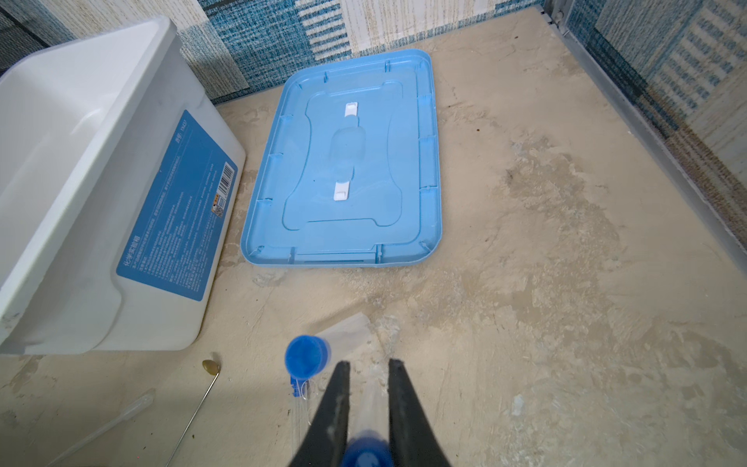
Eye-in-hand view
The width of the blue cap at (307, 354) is 18 mm.
